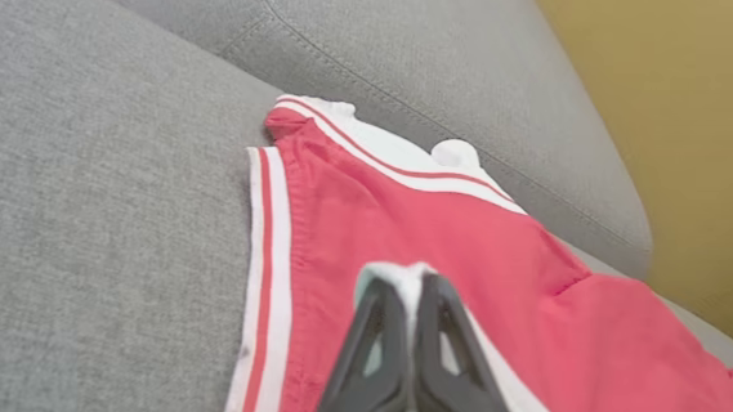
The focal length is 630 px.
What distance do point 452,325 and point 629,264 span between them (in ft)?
2.034

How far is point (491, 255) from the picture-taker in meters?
0.273

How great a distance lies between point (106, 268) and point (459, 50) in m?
0.452

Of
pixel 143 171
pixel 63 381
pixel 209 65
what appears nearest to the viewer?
pixel 63 381

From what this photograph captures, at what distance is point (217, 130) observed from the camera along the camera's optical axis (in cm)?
24.5

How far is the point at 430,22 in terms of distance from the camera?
1.837ft

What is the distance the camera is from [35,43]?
0.708 ft

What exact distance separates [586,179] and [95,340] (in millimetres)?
544

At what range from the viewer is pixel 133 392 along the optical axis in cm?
14.7

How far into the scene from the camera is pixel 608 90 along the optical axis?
918mm

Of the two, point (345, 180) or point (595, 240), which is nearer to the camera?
point (345, 180)

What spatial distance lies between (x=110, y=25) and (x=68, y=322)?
15.4 centimetres

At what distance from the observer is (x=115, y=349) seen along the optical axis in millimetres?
152

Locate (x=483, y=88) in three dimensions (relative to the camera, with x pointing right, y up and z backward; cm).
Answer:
(10.4, 10.4, -55.8)

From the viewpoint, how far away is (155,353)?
15.8cm

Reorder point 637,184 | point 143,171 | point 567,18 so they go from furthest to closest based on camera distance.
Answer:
point 567,18, point 637,184, point 143,171

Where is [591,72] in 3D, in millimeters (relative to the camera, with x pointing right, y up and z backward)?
(347, 206, -962)

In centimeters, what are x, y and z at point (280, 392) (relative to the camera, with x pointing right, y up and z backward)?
(-2.3, -4.9, -16.5)

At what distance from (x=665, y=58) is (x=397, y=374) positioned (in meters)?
0.906

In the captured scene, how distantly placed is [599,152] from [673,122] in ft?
0.608

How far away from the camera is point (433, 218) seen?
27.5 centimetres

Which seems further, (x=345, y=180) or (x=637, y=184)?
(x=637, y=184)

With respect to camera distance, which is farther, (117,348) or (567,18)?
(567,18)
